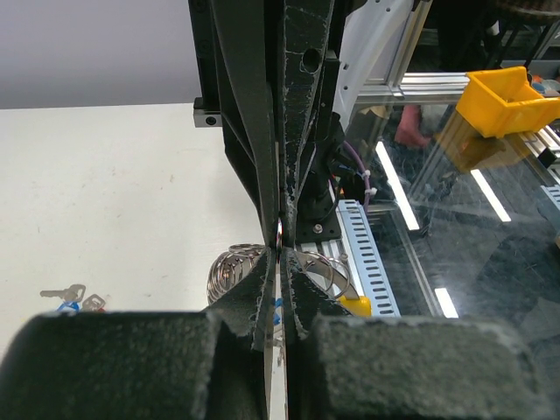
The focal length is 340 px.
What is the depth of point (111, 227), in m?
0.488
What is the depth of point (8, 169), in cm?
54.1
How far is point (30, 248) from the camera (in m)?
0.459
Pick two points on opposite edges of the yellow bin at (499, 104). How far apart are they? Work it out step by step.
True size ≈ 13.0 cm
Opposite edges: (504, 69), (511, 132)
Size in pixels = √((511 − 504)² + (132 − 69)²) = 63 px
